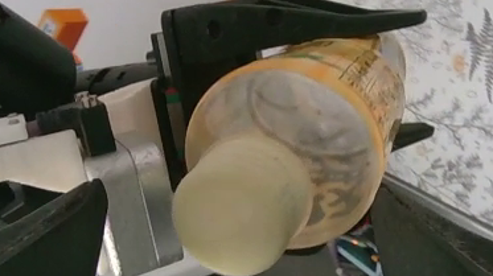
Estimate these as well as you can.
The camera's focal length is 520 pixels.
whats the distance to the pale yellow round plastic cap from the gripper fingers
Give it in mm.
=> 34mm
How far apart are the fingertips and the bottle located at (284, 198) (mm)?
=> 35mm
